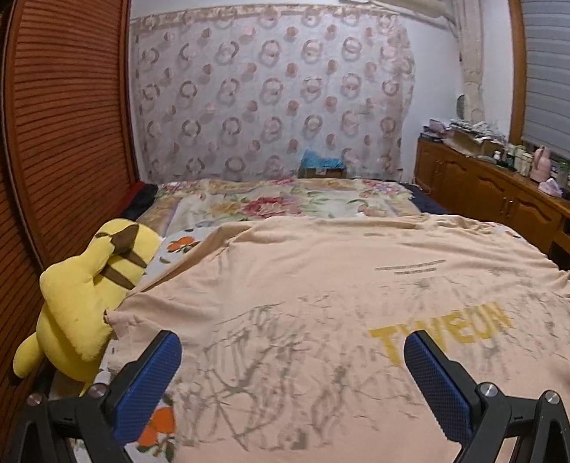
Range to the point at (96,197)?
a. 143.8 centimetres
b. 80.0 centimetres

b.

Range to the point at (369,262)?
a. 87.5 centimetres
b. 144.6 centimetres
c. 52.9 centimetres
d. 32.0 centimetres

d.

Range to the yellow plush at (83,302)?
a. 34.1 centimetres
b. 21.0 centimetres

a.

Range to the point at (306,434)?
a. 14.1 centimetres
b. 6.5 centimetres

a.

Range to the point at (252,145)?
a. 200.0 centimetres
b. 796.0 centimetres
c. 502.3 centimetres
d. 317.0 centimetres

a.

